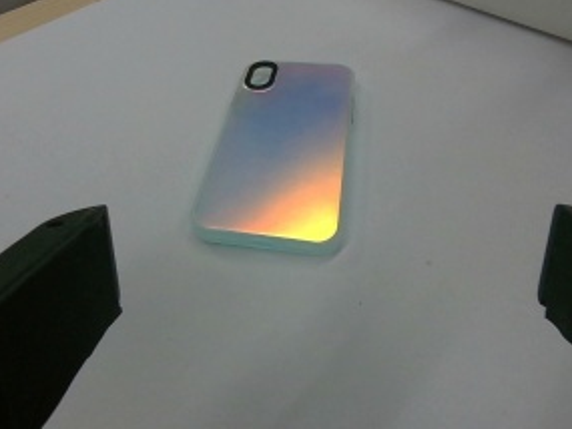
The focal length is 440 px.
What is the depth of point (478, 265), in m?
0.203
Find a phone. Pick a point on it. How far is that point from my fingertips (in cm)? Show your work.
Where the fingertips would meet: pixel (330, 217), depth ≈ 11.4 cm
Phone: pixel (279, 155), depth ≈ 25.0 cm
Ahead = object depth - fingertip depth = 25.0 - 11.4 = 13.6 cm
Right of the fingertips ≈ -1.7 cm
Down from the fingertips ≈ -2.7 cm
Distance = sqrt(ahead^2 + right^2 + down^2) = sqrt(13.6^2 + (-1.7)^2 + (-2.7)^2) = 14.0 cm
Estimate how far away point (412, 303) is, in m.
0.191
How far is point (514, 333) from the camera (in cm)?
18.2
